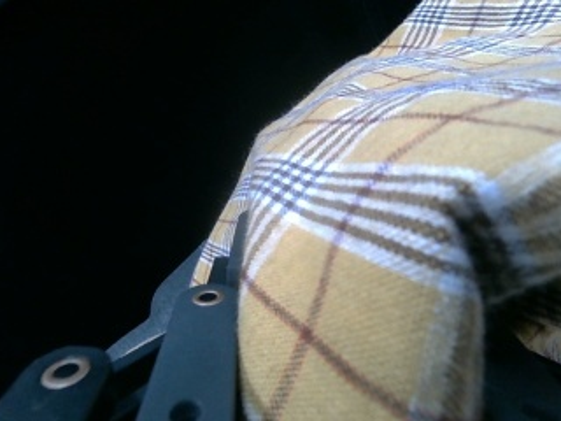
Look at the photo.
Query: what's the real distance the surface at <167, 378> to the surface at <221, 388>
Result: Roughly 0.009 meters in a straight line.
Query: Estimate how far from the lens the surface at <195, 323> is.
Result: Approximately 0.073 meters.
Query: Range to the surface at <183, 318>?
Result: It's 0.074 meters away.
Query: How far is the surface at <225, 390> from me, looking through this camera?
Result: About 0.060 meters.
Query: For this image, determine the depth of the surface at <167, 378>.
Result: Depth: 0.062 meters.
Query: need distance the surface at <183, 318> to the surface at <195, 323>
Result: Roughly 0.003 meters in a straight line.
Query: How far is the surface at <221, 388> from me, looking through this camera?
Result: It's 0.060 meters away.
